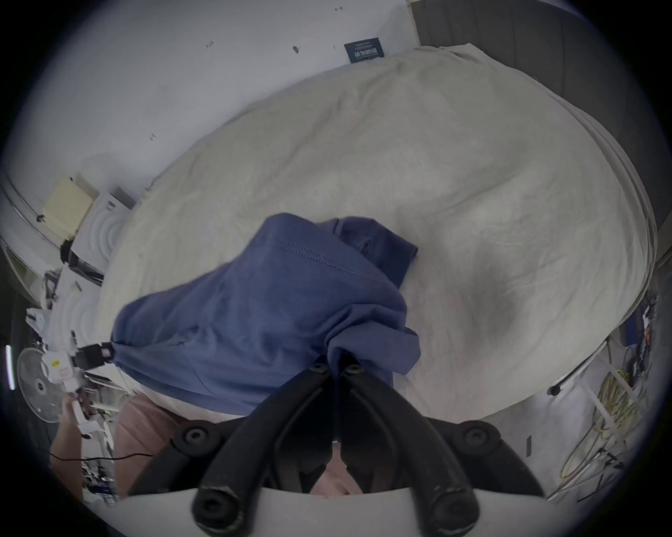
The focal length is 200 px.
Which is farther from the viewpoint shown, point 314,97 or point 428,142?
point 314,97

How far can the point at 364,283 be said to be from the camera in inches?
4.49

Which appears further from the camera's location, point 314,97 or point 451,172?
point 314,97

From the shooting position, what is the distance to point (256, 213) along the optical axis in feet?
0.749

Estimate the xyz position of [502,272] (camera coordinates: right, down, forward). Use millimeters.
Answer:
(126, 3, 116)

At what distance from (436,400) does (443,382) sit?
1.3 centimetres

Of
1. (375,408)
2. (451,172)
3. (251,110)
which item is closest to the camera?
(375,408)

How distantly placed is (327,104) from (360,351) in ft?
1.460

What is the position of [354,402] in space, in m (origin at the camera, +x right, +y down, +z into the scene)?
(0.008, 0.058, 0.073)

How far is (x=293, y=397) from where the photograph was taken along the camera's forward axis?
0.067 metres

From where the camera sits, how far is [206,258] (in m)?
0.234

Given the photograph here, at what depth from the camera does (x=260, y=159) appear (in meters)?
0.292

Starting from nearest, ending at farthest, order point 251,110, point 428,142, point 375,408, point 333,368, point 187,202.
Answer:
point 375,408, point 333,368, point 428,142, point 187,202, point 251,110

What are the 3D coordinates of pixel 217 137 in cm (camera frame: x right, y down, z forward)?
(-44.3, -49.0, 54.9)

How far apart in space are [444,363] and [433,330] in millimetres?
24

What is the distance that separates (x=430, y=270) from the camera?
5.40 inches

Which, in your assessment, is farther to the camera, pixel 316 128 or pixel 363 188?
pixel 316 128

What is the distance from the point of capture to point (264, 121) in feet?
1.324

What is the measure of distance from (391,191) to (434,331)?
131 mm

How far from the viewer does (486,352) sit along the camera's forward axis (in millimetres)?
102

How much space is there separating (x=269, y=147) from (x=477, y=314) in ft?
1.258

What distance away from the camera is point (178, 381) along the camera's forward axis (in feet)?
0.542

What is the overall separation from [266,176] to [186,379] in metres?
0.289
